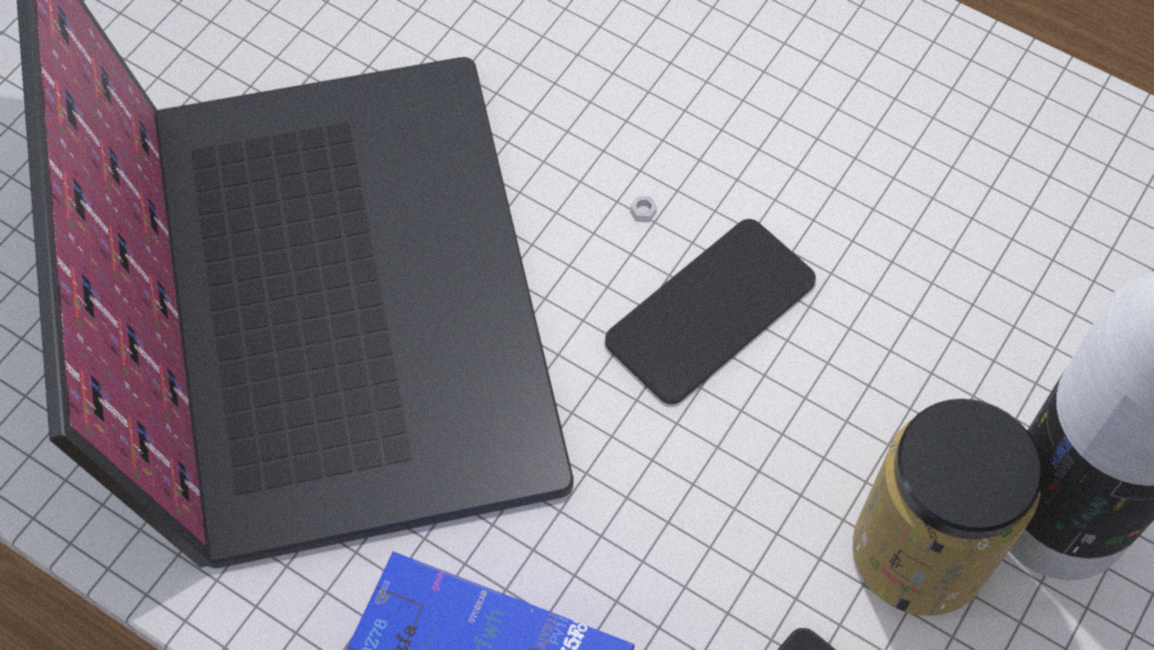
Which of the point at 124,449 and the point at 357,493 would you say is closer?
the point at 124,449

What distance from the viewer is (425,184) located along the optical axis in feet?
3.643

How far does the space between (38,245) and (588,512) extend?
0.371 metres

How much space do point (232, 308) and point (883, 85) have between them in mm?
489

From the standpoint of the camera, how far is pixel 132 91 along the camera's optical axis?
3.560ft

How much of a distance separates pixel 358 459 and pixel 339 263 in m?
0.145

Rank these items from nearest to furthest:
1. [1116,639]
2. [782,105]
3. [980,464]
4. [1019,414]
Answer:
[980,464], [1116,639], [1019,414], [782,105]

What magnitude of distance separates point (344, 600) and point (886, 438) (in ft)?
1.178

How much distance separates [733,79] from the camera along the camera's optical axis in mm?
1168

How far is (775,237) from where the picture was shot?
3.600 ft

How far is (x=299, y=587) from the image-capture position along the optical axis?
987mm

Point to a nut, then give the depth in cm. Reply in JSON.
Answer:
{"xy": [646, 203], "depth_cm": 111.3}

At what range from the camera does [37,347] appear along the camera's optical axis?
106.3 cm

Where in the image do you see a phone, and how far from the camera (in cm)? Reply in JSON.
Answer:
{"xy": [710, 311], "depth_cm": 106.9}

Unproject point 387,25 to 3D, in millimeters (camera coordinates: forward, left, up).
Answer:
(1189, 140, 221)

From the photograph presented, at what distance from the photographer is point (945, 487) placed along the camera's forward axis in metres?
0.867

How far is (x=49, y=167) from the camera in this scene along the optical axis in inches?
34.54

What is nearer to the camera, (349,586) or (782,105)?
(349,586)

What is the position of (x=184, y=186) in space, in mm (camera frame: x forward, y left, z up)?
(1108, 271, 95)
